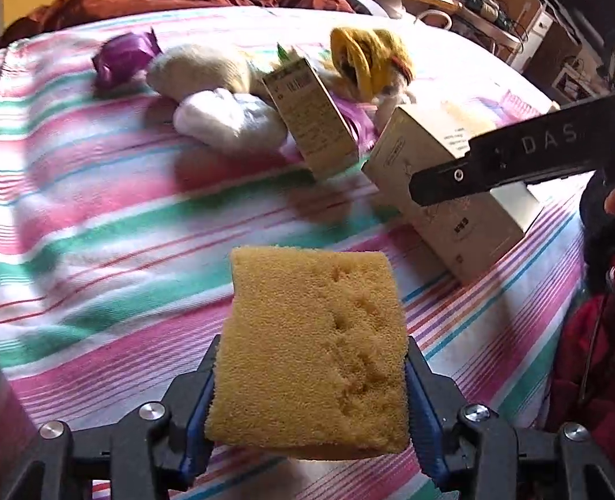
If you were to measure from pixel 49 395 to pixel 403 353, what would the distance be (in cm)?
14.0

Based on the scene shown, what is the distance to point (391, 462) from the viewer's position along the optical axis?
0.127m

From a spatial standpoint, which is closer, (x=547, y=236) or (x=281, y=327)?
(x=281, y=327)

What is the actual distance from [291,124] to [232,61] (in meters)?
0.071

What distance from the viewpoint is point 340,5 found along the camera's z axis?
0.611 metres

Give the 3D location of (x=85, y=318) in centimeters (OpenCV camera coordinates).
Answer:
(-9.7, 3.0, 13.0)

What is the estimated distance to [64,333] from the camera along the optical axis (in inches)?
4.91

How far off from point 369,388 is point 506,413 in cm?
11.2

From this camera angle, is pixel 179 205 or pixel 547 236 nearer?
pixel 179 205

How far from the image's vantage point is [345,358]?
0.097 meters

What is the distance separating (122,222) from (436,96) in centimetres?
36.5

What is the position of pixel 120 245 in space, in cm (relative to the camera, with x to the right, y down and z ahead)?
(-9.1, -0.2, 15.5)

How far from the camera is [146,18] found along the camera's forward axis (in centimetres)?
32.7

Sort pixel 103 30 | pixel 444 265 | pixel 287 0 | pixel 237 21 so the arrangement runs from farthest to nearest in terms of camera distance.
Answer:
pixel 287 0
pixel 237 21
pixel 103 30
pixel 444 265

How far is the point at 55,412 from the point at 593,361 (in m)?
0.289

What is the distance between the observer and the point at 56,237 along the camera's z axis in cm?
14.7

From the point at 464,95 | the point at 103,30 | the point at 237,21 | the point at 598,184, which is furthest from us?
the point at 464,95

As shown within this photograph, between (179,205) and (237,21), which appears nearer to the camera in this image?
(179,205)

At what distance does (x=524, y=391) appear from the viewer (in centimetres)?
15.9

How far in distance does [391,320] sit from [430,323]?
7.9 cm

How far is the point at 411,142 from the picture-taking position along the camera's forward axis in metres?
0.181

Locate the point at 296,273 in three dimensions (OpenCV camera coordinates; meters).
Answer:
(-0.004, 0.007, 0.114)

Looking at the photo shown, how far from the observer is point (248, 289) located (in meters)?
0.109
